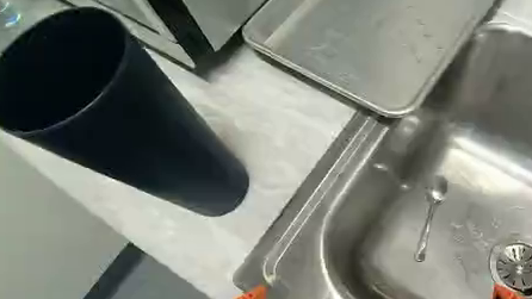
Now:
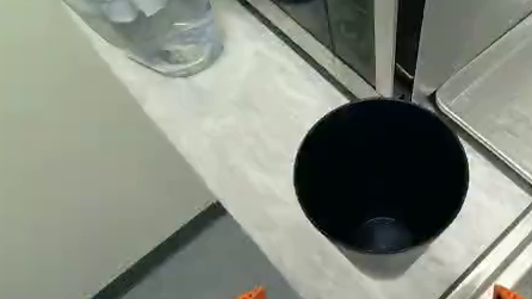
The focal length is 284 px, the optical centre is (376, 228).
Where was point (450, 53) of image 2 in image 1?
out of view
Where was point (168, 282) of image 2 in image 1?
out of view
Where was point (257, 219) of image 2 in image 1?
[93, 194]
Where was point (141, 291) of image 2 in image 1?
out of view
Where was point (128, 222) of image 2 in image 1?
[54, 264]
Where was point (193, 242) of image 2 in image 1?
[134, 270]
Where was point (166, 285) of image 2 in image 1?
out of view
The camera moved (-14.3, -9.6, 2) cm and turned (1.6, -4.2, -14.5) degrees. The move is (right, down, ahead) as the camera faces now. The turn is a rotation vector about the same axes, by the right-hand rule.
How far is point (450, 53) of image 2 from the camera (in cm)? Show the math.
Same point in image 1: out of view, so can't triangulate
Depth ≈ 28.7 cm
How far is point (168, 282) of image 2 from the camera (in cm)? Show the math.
Same point in image 1: out of view, so can't triangulate
Depth ≈ 113.2 cm
